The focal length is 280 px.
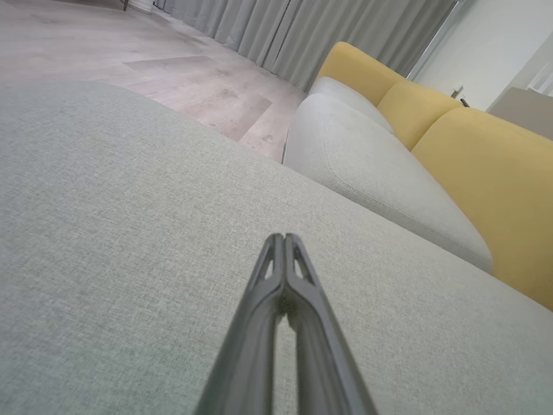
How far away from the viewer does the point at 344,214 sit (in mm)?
374

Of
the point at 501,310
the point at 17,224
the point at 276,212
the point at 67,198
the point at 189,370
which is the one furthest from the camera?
the point at 501,310

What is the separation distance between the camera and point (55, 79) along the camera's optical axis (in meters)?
1.037

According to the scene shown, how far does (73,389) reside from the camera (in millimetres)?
119

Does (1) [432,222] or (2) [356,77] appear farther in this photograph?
(2) [356,77]

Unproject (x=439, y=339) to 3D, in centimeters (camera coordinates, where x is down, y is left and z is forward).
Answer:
(12.2, -15.0, 24.8)

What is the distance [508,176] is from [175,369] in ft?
3.648

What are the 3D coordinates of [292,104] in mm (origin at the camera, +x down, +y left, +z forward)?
(-940, -151, 2604)

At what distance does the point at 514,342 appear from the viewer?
307mm

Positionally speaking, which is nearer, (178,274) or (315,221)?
(178,274)

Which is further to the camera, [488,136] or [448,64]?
[448,64]

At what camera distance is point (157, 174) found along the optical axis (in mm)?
260

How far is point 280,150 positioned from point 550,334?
1327mm

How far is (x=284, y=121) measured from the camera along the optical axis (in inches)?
79.60

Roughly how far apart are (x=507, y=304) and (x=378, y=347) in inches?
12.54

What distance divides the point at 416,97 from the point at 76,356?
2.199 meters

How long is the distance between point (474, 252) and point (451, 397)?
24.19 inches

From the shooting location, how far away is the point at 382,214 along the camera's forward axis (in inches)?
25.32

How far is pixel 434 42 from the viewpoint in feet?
9.763

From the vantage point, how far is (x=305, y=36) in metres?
3.231

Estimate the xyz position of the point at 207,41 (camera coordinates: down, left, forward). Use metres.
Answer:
(-1.758, 0.732, 3.021)

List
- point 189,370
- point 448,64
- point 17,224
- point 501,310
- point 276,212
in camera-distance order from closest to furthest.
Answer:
point 189,370 < point 17,224 < point 276,212 < point 501,310 < point 448,64

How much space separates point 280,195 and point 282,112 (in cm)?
199.5
